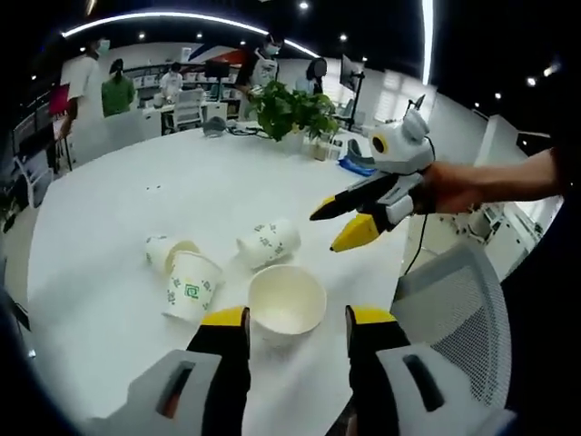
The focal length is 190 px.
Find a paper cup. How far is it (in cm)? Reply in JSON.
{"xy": [275, 240], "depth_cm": 29.2}
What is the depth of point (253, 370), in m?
0.174
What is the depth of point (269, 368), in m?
0.180
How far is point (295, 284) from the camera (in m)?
0.171
